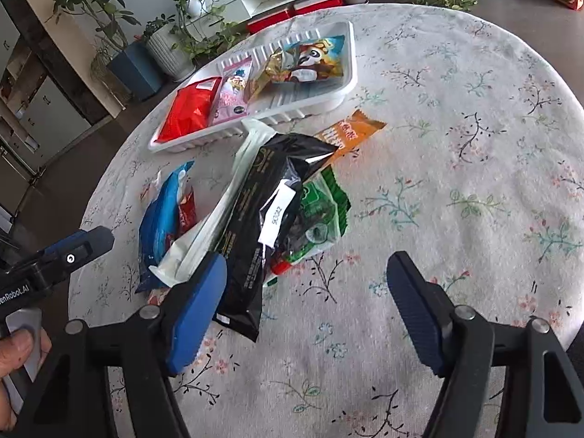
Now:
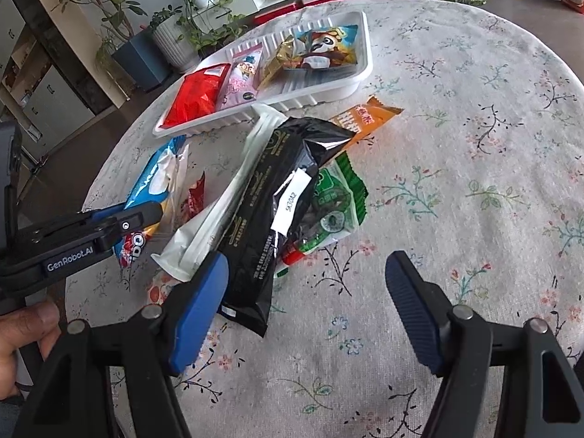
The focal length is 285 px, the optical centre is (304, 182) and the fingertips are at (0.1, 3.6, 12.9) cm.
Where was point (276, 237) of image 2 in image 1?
[263, 249]
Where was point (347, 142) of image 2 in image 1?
[330, 156]
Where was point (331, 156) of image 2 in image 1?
[315, 170]
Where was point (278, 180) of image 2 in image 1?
[264, 195]
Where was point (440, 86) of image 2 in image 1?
[424, 96]
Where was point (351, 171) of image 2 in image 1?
[335, 184]
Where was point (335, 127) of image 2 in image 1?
[320, 142]
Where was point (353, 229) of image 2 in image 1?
[335, 240]
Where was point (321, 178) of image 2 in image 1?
[306, 191]
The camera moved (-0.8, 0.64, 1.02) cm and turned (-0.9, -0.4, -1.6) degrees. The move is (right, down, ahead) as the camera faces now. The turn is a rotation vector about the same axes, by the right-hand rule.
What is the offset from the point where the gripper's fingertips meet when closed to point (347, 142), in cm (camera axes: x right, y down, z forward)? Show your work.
Match in image 1: (330, 156)
Lens distortion: small
Corrected for the turn = (330, 156) rotated by (0.9, 0.4, 1.6) degrees = (333, 152)
Parallax in x = 333 - 347 = -14 px
Pixels from centre = 333 - 304 = 29 px
Depth = (focal length × move right - pixels from centre × move ahead) / parallax = (285 × (-0.8) - 29 × 1.02) / (-14) = (-228 - 29.58) / (-14) = -257.58 / (-14) = 18.4 cm
Right of the camera = (x - centre x) × depth / focal length = (347 - 304) × 18.4 / 285 = 2.8 cm
Down from the camera = (y - centre y) × depth / focal length = (142 - 182) × 18.4 / 285 = -2.6 cm
From the fingertips = (right, down, depth) - fingertips = (2.8, -2.6, 18.4) - (0.1, 3.6, 12.9) = (2.7, -6.2, 5.5) cm
Is that point where the fingertips would close? no
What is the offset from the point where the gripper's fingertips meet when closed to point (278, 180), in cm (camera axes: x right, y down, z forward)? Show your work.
Match in image 1: (264, 195)
Lens distortion: small
Corrected for the turn = (264, 195) rotated by (0.9, 0.4, 1.6) degrees = (266, 189)
Parallax in x = 266 - 278 = -12 px
Pixels from centre = 266 - 304 = -38 px
Depth = (focal length × move right - pixels from centre × move ahead) / parallax = (285 × (-0.8) - (-38) × 1.02) / (-12) = (-228 - (-38.76)) / (-12) = -189.24 / (-12) = 15.8 cm
Right of the camera = (x - centre x) × depth / focal length = (278 - 304) × 15.8 / 285 = -1.4 cm
Down from the camera = (y - centre y) × depth / focal length = (180 - 182) × 15.8 / 285 = -0.1 cm
From the fingertips = (right, down, depth) - fingertips = (-1.4, -0.1, 15.8) - (0.1, 3.6, 12.9) = (-1.5, -3.7, 2.9) cm
Is that point where the fingertips would close? no
